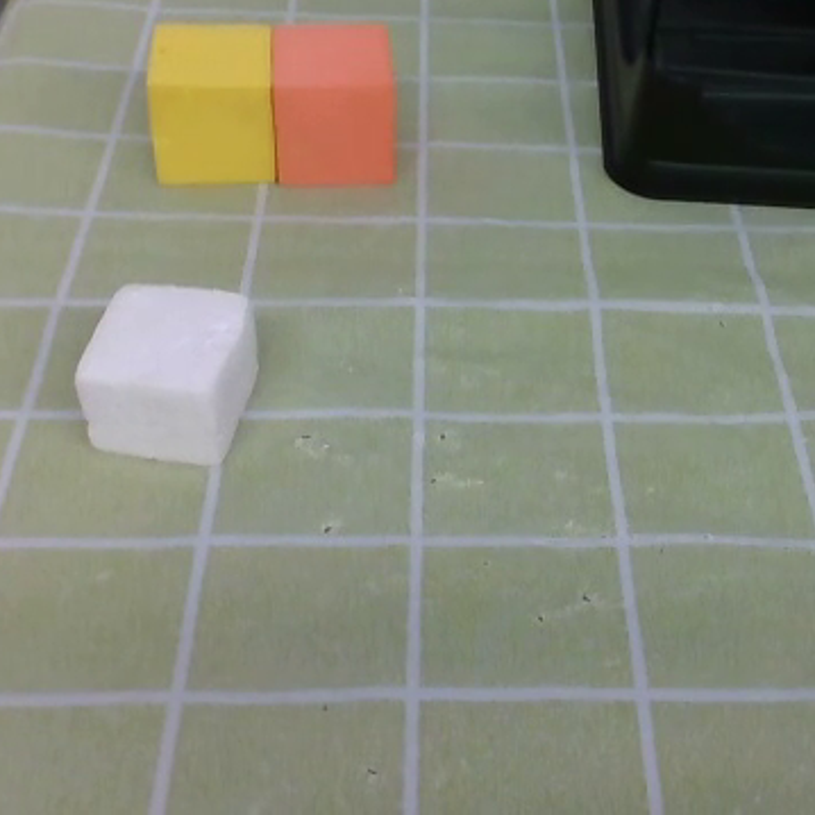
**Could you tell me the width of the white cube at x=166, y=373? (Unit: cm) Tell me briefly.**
Maybe 4.3 cm.

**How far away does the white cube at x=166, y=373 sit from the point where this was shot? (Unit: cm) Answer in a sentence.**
I'd estimate 33.1 cm.

